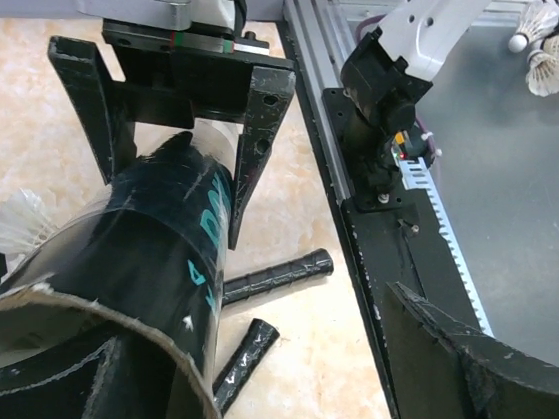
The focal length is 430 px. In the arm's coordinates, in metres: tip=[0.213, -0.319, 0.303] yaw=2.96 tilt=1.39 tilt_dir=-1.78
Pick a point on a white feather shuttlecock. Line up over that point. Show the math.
White feather shuttlecock: at (18, 229)
Spot straight below the gripper: (245, 414)
Error right in the picture ≈ -0.218 m
Error up in the picture ≈ 0.147 m
Picture right, in the arm's axes = (cos(yaw), sin(yaw)) = (cos(2.96), sin(2.96)) = (-0.984, 0.181)
Picture up, in the arm's axes = (-sin(yaw), cos(yaw)) = (-0.181, -0.984)
Move = error right × picture right + error up × picture up = -0.218 × (-0.984, 0.181) + 0.147 × (-0.181, -0.984) = (0.188, -0.184) m
Target = tip + move = (0.213, -0.319) + (0.188, -0.184) = (0.401, -0.503) m
Distance to move = √(0.188² + (-0.184)²) = 0.263 m
Lined up to begin with (within 0.02 m)? 0.263 ≥ 0.02, so no
